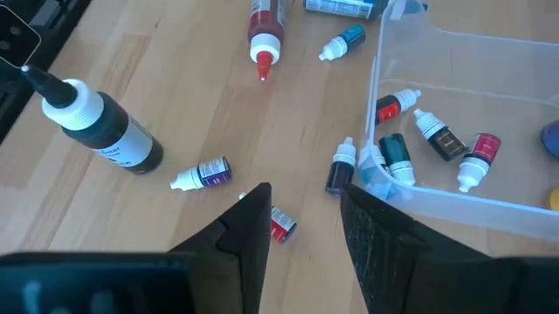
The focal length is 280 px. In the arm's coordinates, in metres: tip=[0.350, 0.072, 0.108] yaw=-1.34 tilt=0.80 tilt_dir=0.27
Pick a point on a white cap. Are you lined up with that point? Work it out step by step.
White cap: at (430, 125)
Where the gripper would land if lowered vertically: (300, 247)
Offset right in the image ~ 0.107 m
Offset up in the image ~ 0.091 m
Image right, in the arm's axes = (cos(yaw), sin(yaw)) = (cos(-1.34), sin(-1.34)) = (0.229, -0.973)
Image up, in the arm's axes = (-sin(yaw), cos(yaw)) = (0.973, 0.229)
Move = offset right * image right + offset up * image up = 0.107 * (0.229, -0.973) + 0.091 * (0.973, 0.229) = (0.113, -0.083) m
Target = tip + move = (0.350, 0.072) + (0.113, -0.083) = (0.463, -0.011) m
Length of the move = sqrt(0.113**2 + (-0.083)**2) = 0.140 m
Lined up (within 0.02 m)? 0.140 >= 0.02, so no
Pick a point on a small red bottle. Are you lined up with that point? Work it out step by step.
Small red bottle: at (266, 24)
Where the gripper would land if lowered vertically: (300, 247)
Offset right in the image ~ -0.025 m
Offset up in the image ~ 0.187 m
Image right, in the arm's axes = (cos(yaw), sin(yaw)) = (cos(-1.34), sin(-1.34)) = (0.229, -0.973)
Image up, in the arm's axes = (-sin(yaw), cos(yaw)) = (0.973, 0.229)
Move = offset right * image right + offset up * image up = -0.025 * (0.229, -0.973) + 0.187 * (0.973, 0.229) = (0.176, 0.067) m
Target = tip + move = (0.350, 0.072) + (0.176, 0.067) = (0.526, 0.139) m
Length of the move = sqrt(0.176**2 + 0.067**2) = 0.188 m
Lined up (within 0.02 m)? 0.188 >= 0.02, so no
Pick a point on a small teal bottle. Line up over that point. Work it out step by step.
Small teal bottle: at (348, 40)
Where the gripper would land if lowered vertically: (300, 247)
Offset right in the image ~ 0.049 m
Offset up in the image ~ 0.182 m
Image right, in the arm's axes = (cos(yaw), sin(yaw)) = (cos(-1.34), sin(-1.34)) = (0.229, -0.973)
Image up, in the arm's axes = (-sin(yaw), cos(yaw)) = (0.973, 0.229)
Move = offset right * image right + offset up * image up = 0.049 * (0.229, -0.973) + 0.182 * (0.973, 0.229) = (0.188, -0.006) m
Target = tip + move = (0.350, 0.072) + (0.188, -0.006) = (0.538, 0.066) m
Length of the move = sqrt(0.188**2 + (-0.006)**2) = 0.188 m
Already lined up (within 0.02 m)? 0.188 >= 0.02, so no
